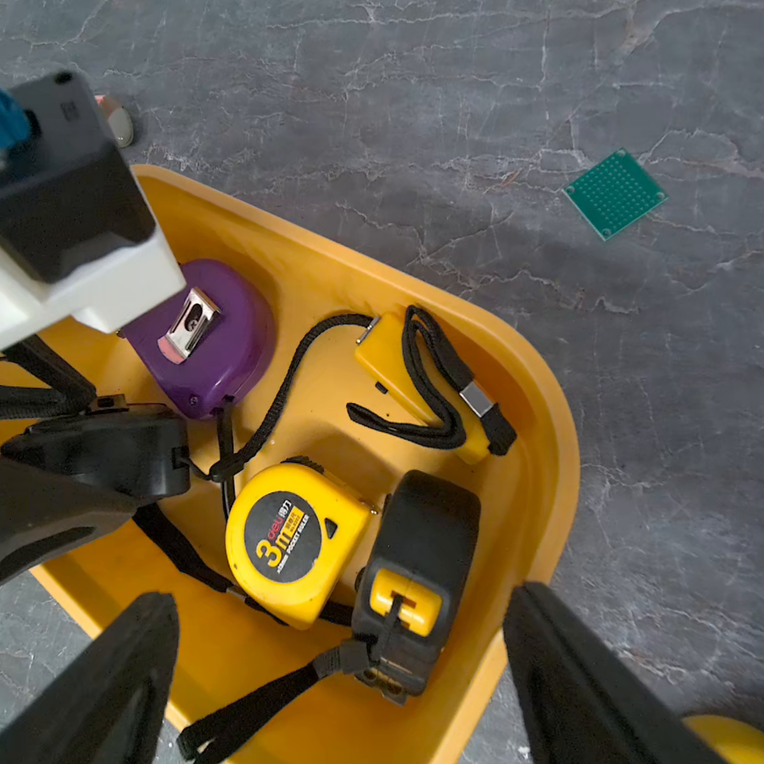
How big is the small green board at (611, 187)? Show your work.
Real size: about 3.0 cm
Opposite edges: (595, 165), (635, 221)
Size in pixels = sqrt((635 - 595)^2 + (221 - 165)^2) = 69 px
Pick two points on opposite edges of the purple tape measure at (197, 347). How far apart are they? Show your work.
Real size: about 6.7 cm
Opposite edges: (160, 388), (255, 287)
Size in pixels = sqrt((255 - 160)^2 + (388 - 287)^2) = 139 px
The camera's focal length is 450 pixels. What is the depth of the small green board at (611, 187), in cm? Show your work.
Depth = focal length * real size / size in pixels = 450 * 3.0 / 69 = 19.6 cm
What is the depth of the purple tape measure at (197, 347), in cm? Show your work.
Depth = focal length * real size / size in pixels = 450 * 6.7 / 139 = 21.7 cm
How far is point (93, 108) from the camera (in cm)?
11.2
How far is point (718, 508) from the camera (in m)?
0.172
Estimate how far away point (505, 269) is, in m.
0.212
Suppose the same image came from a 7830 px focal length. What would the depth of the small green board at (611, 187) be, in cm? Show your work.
Depth = focal length * real size / size in pixels = 7830 * 3.0 / 69 = 340.4 cm
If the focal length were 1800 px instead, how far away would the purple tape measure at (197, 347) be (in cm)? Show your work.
Depth = focal length * real size / size in pixels = 1800 * 6.7 / 139 = 86.8 cm
